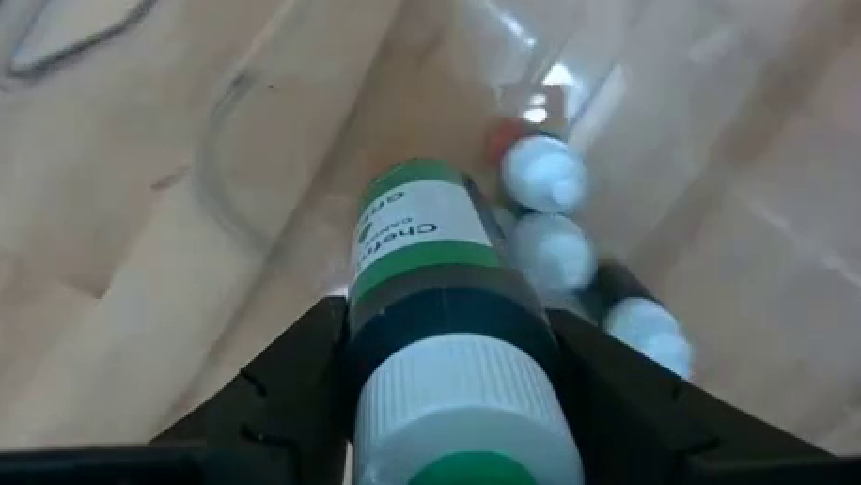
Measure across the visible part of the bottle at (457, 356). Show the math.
Actual span ≈ 2.9 cm
Edges: (345, 365), (557, 349)
Span in pixels = sqrt((557 - 345)^2 + (365 - 349)^2) = 213 px
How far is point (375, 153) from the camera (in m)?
0.178
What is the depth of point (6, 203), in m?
0.180
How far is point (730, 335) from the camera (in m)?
0.199
